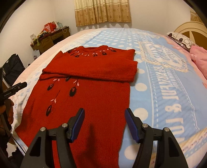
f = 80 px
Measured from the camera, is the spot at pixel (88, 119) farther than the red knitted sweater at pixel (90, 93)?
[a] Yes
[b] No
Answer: b
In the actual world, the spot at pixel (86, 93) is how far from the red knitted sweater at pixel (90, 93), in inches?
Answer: 0.4 in
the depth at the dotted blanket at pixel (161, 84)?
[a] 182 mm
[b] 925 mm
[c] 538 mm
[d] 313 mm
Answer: a
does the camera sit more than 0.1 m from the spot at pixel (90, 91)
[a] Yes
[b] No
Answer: a
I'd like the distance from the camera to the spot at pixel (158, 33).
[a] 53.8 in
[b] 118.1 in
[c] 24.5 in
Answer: a
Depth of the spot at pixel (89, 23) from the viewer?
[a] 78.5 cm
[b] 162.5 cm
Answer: b
